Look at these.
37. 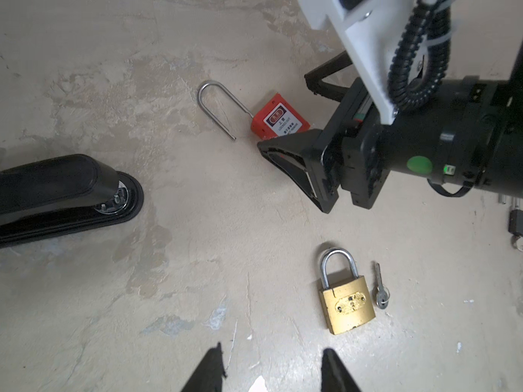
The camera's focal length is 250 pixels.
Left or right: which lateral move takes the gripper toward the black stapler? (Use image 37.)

Left.

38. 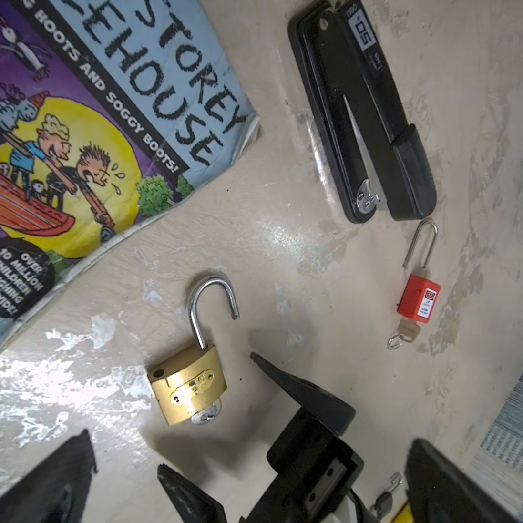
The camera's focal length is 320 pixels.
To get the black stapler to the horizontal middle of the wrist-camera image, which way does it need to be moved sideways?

Left.

